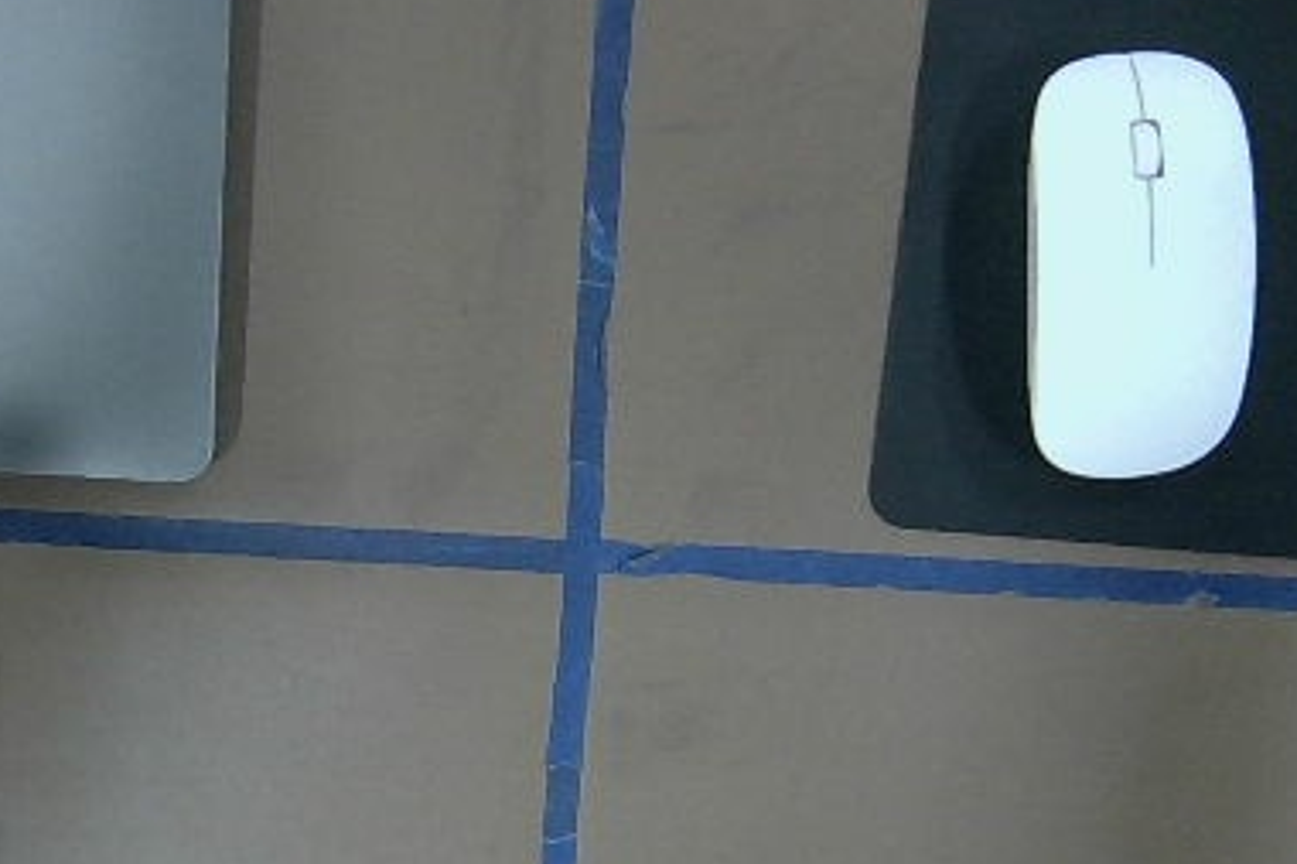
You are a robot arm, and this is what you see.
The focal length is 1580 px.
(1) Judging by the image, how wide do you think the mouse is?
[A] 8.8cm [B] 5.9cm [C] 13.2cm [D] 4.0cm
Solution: [B] 5.9cm
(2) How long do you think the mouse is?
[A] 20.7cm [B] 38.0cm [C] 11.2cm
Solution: [C] 11.2cm
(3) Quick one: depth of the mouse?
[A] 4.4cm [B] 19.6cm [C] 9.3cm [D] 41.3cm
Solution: [D] 41.3cm
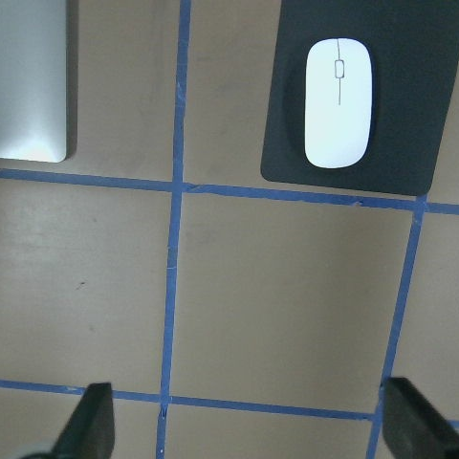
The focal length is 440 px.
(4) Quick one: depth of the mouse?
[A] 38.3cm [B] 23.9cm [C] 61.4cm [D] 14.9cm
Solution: [A] 38.3cm
